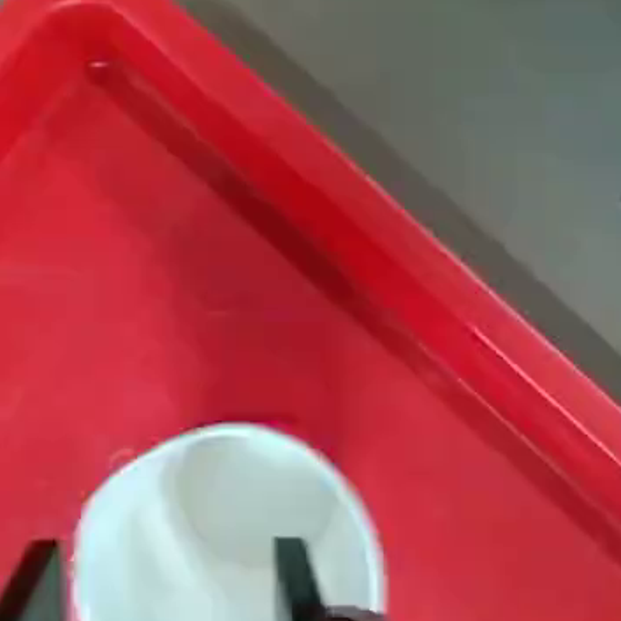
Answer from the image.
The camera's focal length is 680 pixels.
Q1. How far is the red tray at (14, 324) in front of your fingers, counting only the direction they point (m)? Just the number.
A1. 0.109

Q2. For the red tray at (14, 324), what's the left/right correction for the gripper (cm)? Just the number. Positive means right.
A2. -6.6

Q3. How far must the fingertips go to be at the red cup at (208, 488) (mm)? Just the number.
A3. 56

